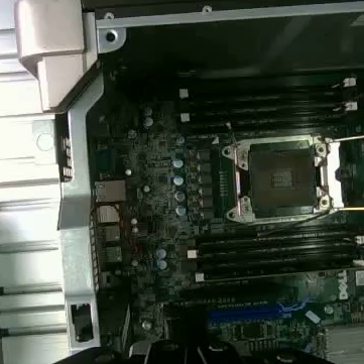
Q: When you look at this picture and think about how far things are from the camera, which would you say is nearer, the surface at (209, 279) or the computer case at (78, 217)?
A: computer case at (78, 217)
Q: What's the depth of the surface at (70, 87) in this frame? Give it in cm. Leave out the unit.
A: 20.3
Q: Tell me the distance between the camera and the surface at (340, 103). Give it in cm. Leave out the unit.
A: 35.6
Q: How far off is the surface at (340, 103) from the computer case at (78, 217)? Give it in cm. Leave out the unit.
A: 26.0
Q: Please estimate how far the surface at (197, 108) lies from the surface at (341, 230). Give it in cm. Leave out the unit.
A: 16.8
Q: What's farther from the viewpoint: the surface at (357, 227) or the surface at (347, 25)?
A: surface at (357, 227)
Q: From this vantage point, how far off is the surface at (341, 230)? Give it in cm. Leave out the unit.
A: 35.9
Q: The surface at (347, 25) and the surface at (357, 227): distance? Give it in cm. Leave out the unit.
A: 18.1
